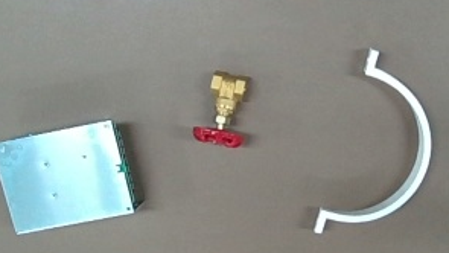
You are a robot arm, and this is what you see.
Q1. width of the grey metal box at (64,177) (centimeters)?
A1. ~13.3 cm

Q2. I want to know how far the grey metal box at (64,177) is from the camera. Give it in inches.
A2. ~23.6 in

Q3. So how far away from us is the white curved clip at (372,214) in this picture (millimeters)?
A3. ~613 mm

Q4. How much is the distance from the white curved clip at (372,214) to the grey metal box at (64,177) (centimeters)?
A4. ~31.8 cm

